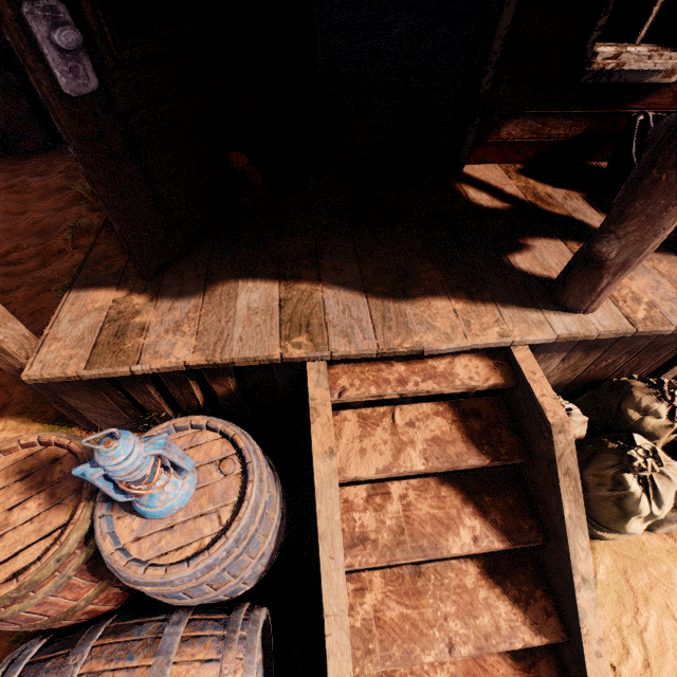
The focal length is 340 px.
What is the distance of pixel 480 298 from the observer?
6.64 ft

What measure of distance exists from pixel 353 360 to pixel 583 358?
1.59m

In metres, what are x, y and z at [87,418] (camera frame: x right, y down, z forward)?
(-1.65, 0.52, 2.22)

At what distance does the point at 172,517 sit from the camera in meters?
1.28

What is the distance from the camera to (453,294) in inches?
80.3

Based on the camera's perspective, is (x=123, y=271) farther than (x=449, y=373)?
Yes

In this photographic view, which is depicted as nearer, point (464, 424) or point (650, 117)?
point (464, 424)

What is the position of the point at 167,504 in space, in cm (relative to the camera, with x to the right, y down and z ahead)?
(-62, 60, 124)

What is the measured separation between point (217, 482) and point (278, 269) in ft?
4.19

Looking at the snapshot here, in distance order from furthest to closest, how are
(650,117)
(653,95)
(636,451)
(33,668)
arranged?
(653,95) > (650,117) > (636,451) > (33,668)

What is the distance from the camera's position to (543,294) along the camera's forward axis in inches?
81.1

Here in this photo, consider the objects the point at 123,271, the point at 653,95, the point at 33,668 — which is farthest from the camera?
the point at 653,95

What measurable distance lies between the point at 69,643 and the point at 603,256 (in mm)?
2921

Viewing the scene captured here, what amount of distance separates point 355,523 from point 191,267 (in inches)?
69.5

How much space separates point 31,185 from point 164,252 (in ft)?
12.5

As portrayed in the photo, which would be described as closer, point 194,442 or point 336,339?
point 194,442

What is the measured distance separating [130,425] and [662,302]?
349 centimetres

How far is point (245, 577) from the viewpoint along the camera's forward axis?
56.7 inches

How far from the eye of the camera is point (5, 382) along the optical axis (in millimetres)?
2590

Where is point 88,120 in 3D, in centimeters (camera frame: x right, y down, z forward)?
(-107, -93, 145)

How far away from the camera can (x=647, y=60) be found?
255 cm

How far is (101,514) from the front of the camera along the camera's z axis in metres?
1.25

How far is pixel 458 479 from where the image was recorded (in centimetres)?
188
